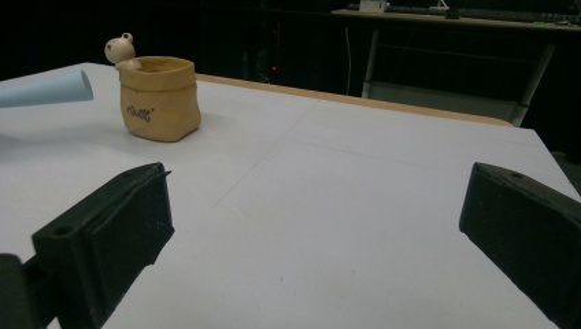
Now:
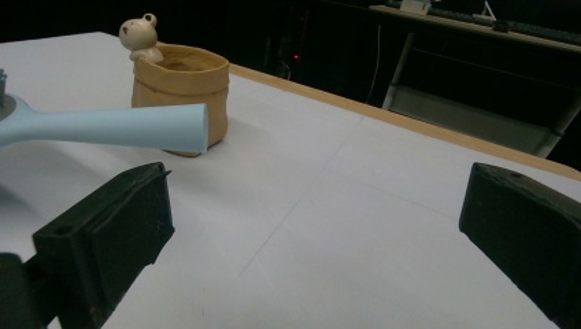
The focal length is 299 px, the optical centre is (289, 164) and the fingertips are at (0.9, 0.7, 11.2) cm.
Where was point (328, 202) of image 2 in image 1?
[283, 160]
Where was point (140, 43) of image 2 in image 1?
[121, 56]
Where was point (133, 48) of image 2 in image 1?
[117, 61]
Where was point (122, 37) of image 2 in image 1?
[107, 53]
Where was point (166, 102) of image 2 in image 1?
[147, 98]
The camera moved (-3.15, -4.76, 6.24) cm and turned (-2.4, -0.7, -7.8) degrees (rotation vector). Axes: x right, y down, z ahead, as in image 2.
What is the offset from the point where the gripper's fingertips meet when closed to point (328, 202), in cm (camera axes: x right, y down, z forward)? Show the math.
Match in image 1: (283, 160)
Lens distortion: small
With the camera's turn undone = (283, 160) rotated by (2.4, 0.7, 7.8) degrees = (288, 147)
Shift in y = 147 − 202 = -55 px
Pixels from centre = 147 − 164 = -17 px
Depth = (focal length × move down − pixels from centre × move ahead) ÷ shift = (299 × (-4.76) − (-17) × 6.24) ÷ (-55) = (-1423.24 − (-106.08)) ÷ (-55) = -1317.16 ÷ (-55) = 23.9 cm
Right of the camera = (x − centre x) × depth ÷ focal length = (328 − 289) × 23.9 ÷ 299 = 3.1 cm
Down from the camera = (y − centre y) × depth ÷ focal length = (202 − 164) × 23.9 ÷ 299 = 3.0 cm
Offset = (right, down, depth) − fingertips = (3.1, 3.0, 23.9) − (0.9, 0.7, 11.2) = (2.2, 2.3, 12.7) cm
Is that point where the fingertips would close? no
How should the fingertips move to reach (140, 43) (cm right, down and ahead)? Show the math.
Match in image 1: (121, 56)
Lens distortion: small
With the camera's turn undone = (121, 56) rotated by (2.4, 0.7, 7.8) degrees = (140, 20)
Shift in y = 20 − 43 = -23 px
Pixels from centre = 20 − 164 = -144 px
Depth = (focal length × move down − pixels from centre × move ahead) ÷ shift = (299 × (-4.76) − (-144) × 6.24) ÷ (-23) = (-1423.24 − (-898.56)) ÷ (-23) = -524.68 ÷ (-23) = 22.8 cm
Right of the camera ≈ -11.6 cm
Down from the camera ≈ -9.3 cm
Offset = (right, down, depth) − fingertips = (-11.6, -9.3, 22.8) − (0.9, 0.7, 11.2) = (-12.5, -10.0, 11.6) cm
Is that point where the fingertips would close? no
